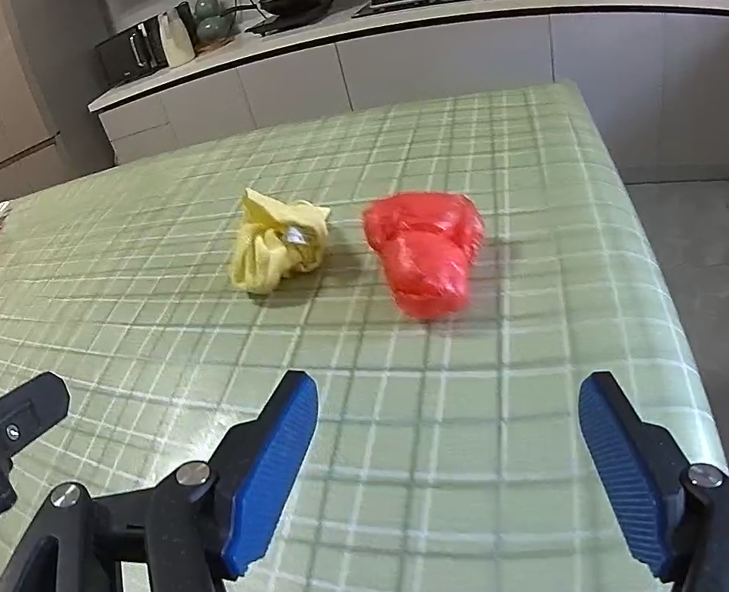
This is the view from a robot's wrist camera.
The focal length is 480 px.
1. How far from the camera would you say pixel 513,0 is (centimeters)? Number only.
131.0
2. I need to know: is pixel 362,408 nearer the camera than pixel 551,110 is? (Y/N)
Y.
3. how far away is pixel 657,242 from pixel 513,0
I need it in centimeters. Number only.
99.5
4. Give the 3D distance separating pixel 413,377 and pixel 697,411. I need it in centimeters. Number only.
16.6
5. Depth of pixel 66,33 minus depth of pixel 657,242 (centimeters)? Number only.
33.8
